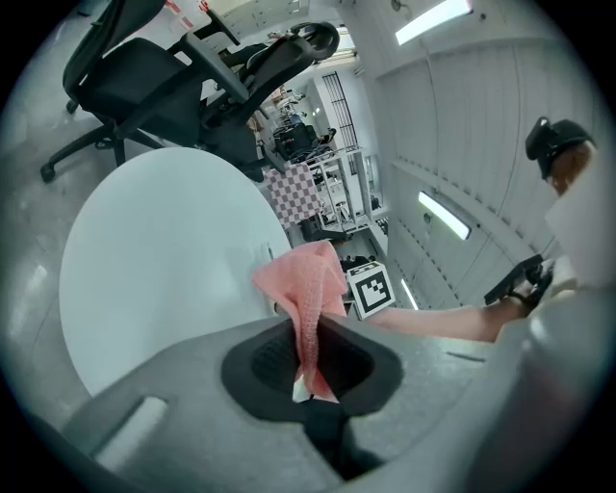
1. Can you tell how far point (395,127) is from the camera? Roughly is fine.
The depth is 251 cm.
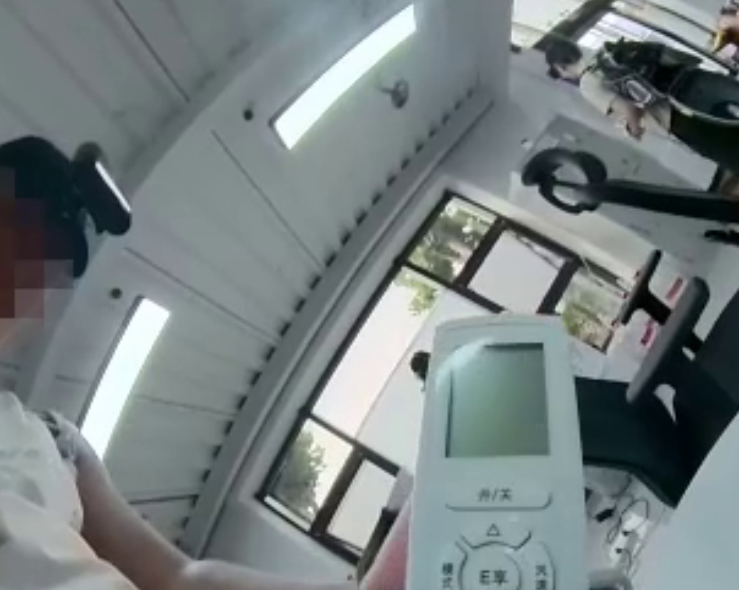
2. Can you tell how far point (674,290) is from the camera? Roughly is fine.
The depth is 237 cm.
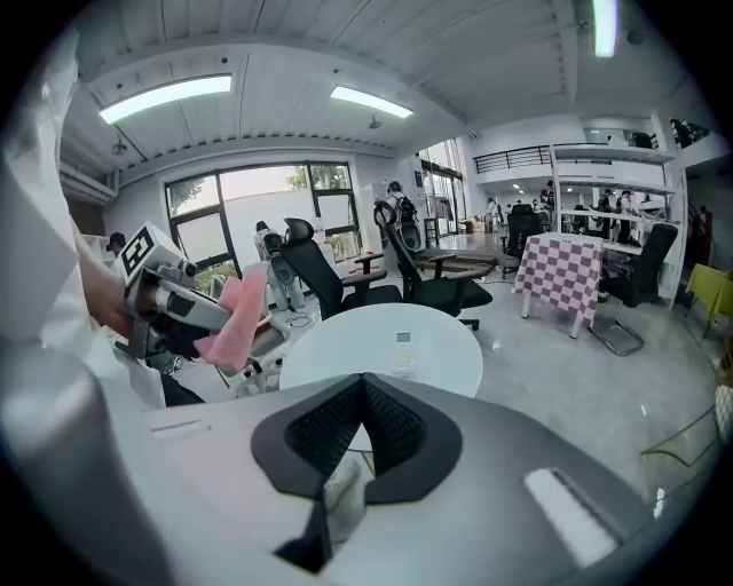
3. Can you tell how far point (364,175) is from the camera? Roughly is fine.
The depth is 340 cm.
